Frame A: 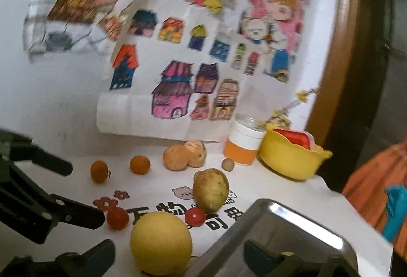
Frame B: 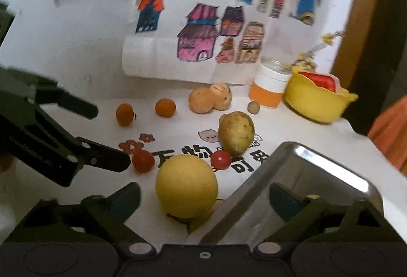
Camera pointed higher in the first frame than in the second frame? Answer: yes
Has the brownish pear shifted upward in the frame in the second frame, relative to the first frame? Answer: yes
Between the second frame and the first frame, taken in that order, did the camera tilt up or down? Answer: up
